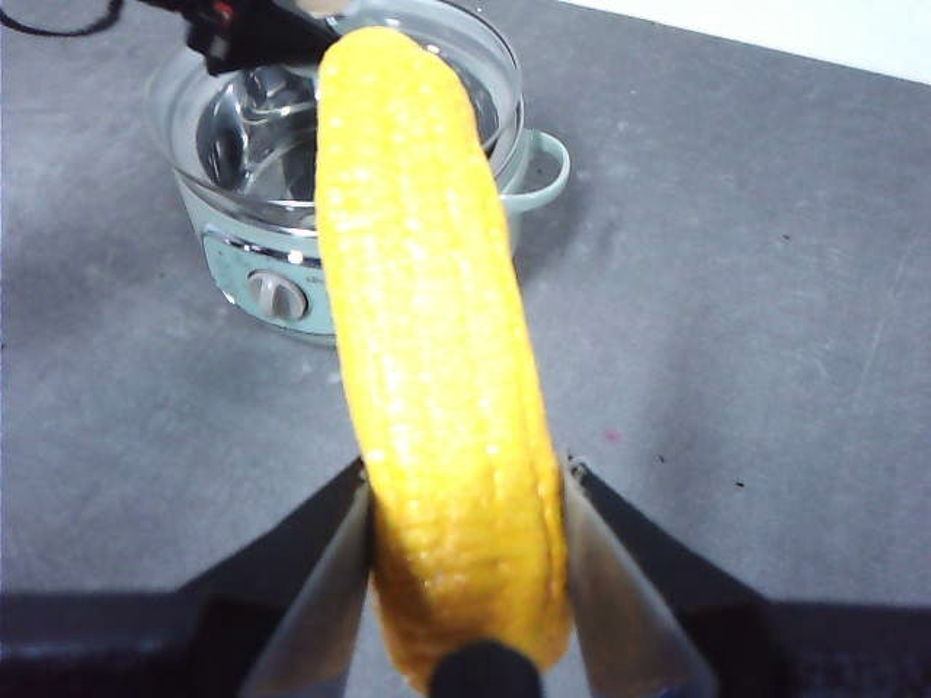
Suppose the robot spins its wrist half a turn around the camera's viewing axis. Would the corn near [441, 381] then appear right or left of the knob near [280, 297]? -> left
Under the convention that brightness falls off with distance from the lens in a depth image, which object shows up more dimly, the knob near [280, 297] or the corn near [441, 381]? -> the knob
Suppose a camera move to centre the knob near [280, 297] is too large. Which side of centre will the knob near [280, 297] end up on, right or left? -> right
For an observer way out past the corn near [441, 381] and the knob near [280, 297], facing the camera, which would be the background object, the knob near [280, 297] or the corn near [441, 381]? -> the corn
